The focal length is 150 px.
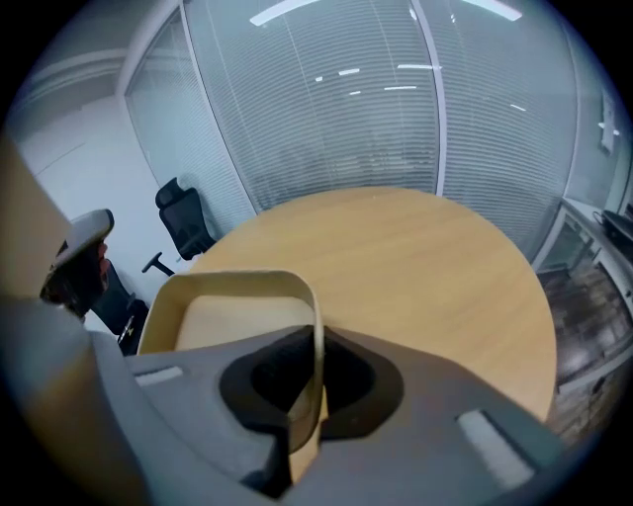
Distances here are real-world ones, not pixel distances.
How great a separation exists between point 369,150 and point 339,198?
0.273 metres

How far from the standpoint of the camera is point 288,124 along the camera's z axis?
578 millimetres

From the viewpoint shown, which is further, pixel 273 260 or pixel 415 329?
pixel 273 260

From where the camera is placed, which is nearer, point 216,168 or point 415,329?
point 415,329

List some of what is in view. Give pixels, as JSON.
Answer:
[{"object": "shallow beige container", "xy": [237, 317]}]

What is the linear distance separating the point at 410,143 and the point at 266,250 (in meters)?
0.737

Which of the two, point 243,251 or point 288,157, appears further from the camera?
point 288,157

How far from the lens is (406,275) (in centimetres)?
24.8

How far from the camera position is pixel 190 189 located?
2.954 feet

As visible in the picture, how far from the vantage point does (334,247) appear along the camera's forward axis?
0.361 meters

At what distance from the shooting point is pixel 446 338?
5.84 inches

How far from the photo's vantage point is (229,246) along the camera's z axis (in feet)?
1.704

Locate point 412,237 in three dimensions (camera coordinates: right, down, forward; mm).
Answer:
(223, -32, 317)

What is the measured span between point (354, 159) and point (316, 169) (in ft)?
0.635

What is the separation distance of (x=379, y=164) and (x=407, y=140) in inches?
6.70

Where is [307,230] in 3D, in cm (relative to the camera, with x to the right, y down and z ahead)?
(-3.5, -6.3, 46.0)

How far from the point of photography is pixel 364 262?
0.299 metres

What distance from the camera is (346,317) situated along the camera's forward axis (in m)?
0.218
